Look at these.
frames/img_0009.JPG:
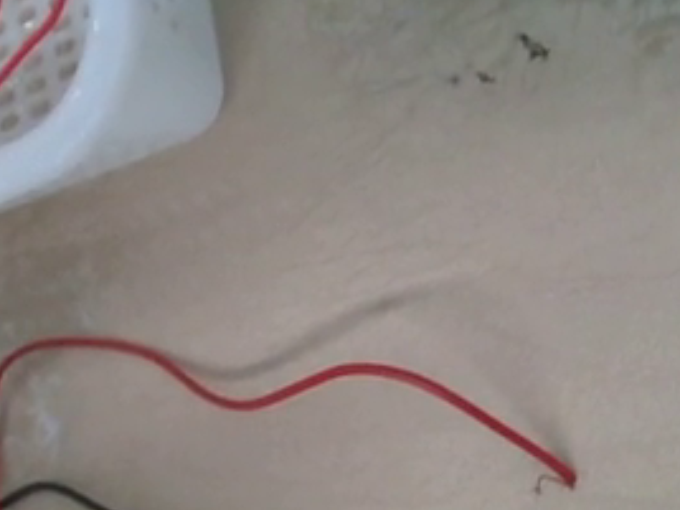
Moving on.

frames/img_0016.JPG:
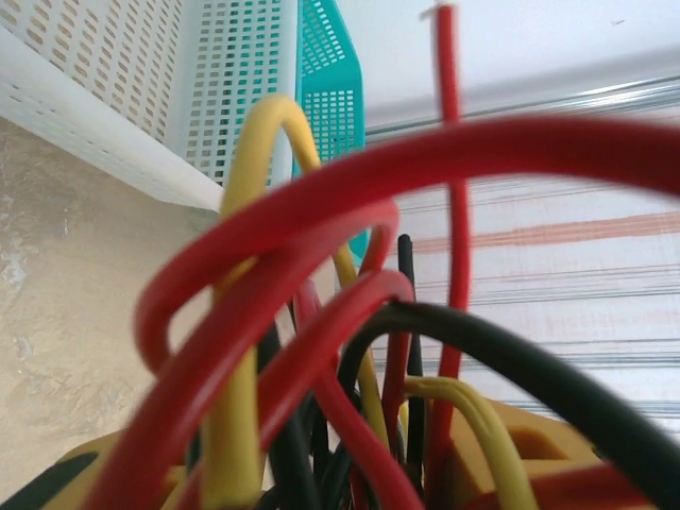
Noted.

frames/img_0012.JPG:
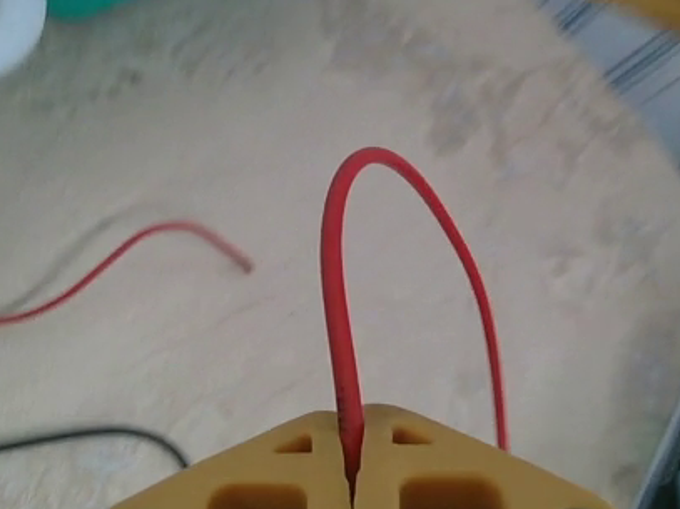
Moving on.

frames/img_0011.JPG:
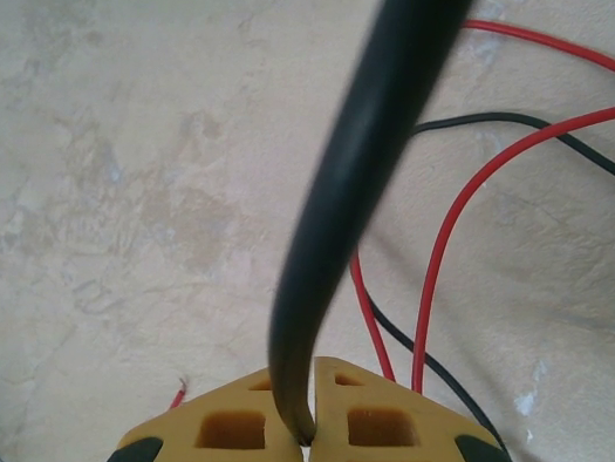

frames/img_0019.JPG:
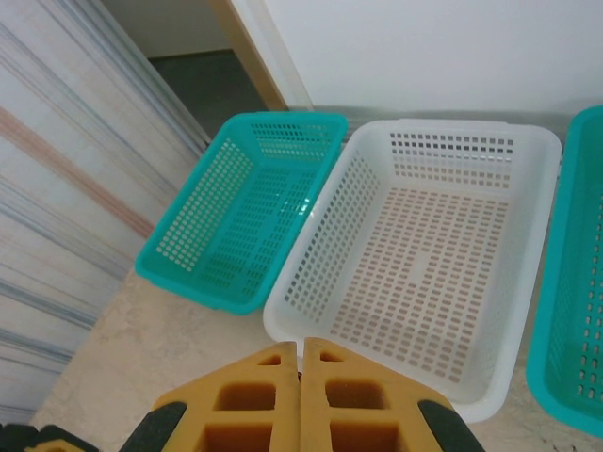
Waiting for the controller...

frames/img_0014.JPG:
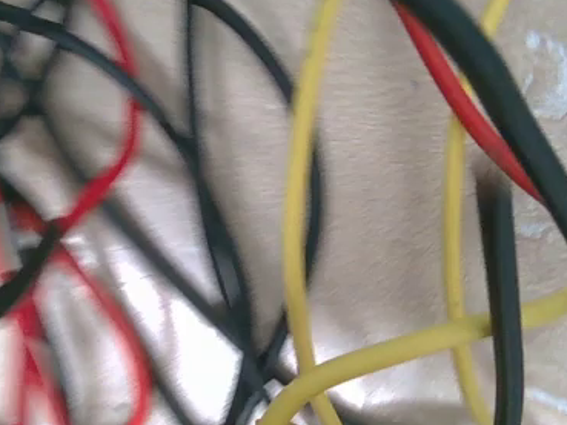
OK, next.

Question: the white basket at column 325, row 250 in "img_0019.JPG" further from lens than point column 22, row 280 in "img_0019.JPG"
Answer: No

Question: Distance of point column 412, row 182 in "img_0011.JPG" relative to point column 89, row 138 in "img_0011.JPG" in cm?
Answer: Somewhere around 22.6 cm.

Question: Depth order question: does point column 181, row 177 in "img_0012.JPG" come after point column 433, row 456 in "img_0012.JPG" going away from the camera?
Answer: Yes

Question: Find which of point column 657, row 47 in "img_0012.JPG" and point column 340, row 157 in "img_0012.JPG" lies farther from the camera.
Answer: Point column 657, row 47 in "img_0012.JPG" is deeper.

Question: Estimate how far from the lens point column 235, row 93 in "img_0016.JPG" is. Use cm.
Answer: The camera is 37.9 cm from point column 235, row 93 in "img_0016.JPG".

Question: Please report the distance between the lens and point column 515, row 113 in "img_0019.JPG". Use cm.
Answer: Close to 55.8 cm.

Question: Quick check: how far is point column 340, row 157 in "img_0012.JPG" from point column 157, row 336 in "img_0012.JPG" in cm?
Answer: I get 15.4 cm.

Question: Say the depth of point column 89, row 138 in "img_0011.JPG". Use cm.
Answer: About 30.3 cm.

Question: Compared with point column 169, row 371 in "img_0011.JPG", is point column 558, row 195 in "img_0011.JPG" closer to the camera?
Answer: Yes

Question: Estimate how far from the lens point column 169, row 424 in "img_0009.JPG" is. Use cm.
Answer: Point column 169, row 424 in "img_0009.JPG" sits about 33.9 cm away.

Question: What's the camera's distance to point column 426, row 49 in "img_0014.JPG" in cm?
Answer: About 10.8 cm from the camera.

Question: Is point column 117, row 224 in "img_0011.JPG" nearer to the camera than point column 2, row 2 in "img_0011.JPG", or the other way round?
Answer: I'd say point column 117, row 224 in "img_0011.JPG".

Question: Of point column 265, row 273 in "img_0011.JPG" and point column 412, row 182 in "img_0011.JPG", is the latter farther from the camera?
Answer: No

